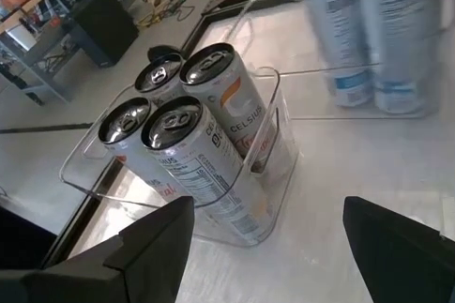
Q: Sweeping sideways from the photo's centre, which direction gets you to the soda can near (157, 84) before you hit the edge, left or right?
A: left
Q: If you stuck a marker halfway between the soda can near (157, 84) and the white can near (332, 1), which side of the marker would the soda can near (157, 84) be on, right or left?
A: left
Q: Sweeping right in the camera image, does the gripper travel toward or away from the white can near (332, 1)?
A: toward
